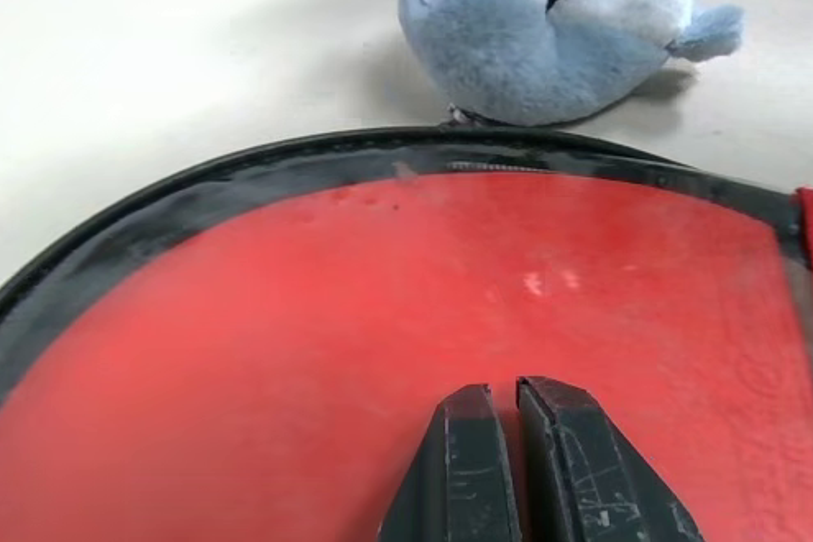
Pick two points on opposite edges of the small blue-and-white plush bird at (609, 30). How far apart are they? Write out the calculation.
True span ≈ 9.4 cm
Opposite edges: (404, 30), (741, 30)
Span in the image = 741 - 404 = 337 px
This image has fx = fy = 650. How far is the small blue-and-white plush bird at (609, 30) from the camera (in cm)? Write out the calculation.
Depth = focal length · true span / span in the image = 650 · 9.4 / 337 = 18.1 cm
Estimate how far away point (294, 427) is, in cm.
10.7
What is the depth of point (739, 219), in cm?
13.2
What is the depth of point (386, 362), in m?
0.114
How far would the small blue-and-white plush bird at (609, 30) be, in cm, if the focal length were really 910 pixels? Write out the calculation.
Depth = focal length · true span / span in the image = 910 · 9.4 / 337 = 25.4 cm
